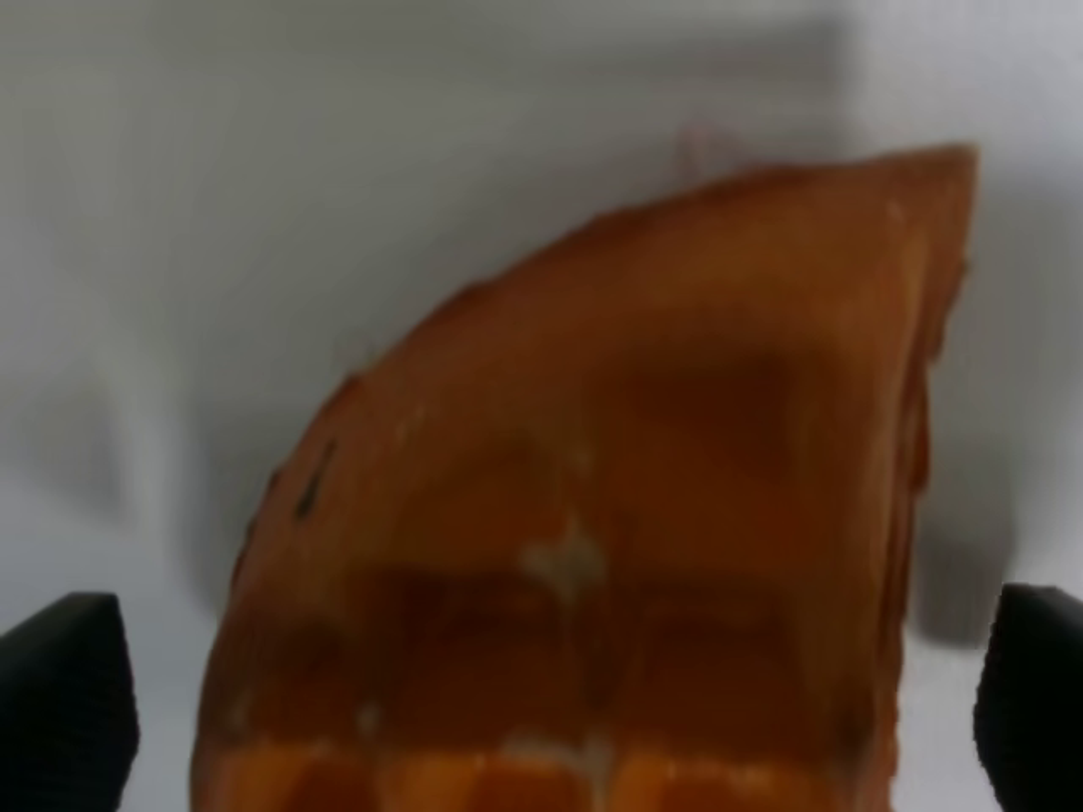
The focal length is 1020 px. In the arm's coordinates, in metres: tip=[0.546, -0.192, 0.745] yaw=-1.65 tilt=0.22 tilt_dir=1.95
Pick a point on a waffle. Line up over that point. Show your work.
Waffle: pixel (628, 576)
Where the gripper would land: (576, 673)
Gap right in the image ≈ 0.006 m
Gap up in the image ≈ 0.026 m
Image right, in the arm's axes = (cos(yaw), sin(yaw)) = (cos(-1.65), sin(-1.65)) = (-0.079, -0.997)
Image up, in the arm's axes = (-sin(yaw), cos(yaw)) = (0.997, -0.079)
Move = gap right * image right + gap up * image up = 0.006 * (-0.079, -0.997) + 0.026 * (0.997, -0.079) = (0.025, -0.008) m
New position = tip + move = (0.546, -0.192) + (0.025, -0.008) = (0.571, -0.200) m
Distance to move = sqrt(0.025^2 + (-0.008)^2) = 0.026 m
Already lined up (within 0.02 m)? 0.026 >= 0.02, so no
